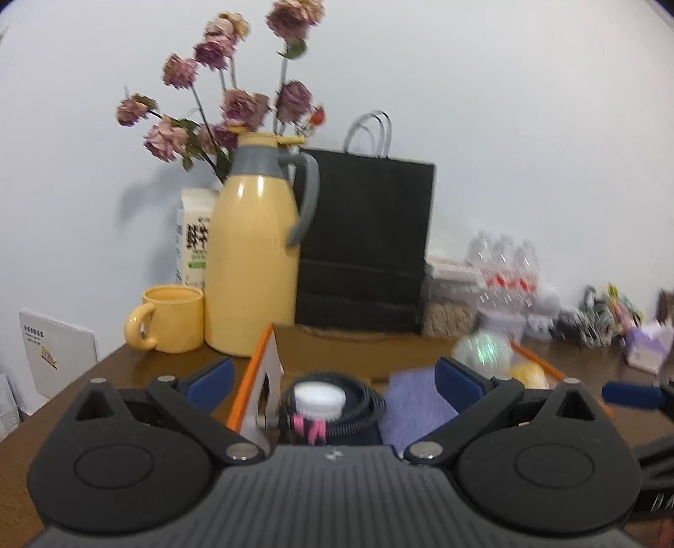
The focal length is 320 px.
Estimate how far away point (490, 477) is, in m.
0.047
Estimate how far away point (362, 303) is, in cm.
56.4
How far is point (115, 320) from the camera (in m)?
0.686
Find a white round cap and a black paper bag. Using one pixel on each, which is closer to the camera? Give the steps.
White round cap: at (319, 398), depth ≈ 23.7 cm
Black paper bag: at (367, 240), depth ≈ 55.2 cm
Depths: 23.7 < 55.2
Closer: white round cap
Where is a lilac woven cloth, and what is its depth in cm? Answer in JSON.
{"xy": [415, 401], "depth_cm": 27.3}
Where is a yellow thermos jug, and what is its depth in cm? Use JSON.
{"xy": [253, 252], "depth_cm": 40.3}
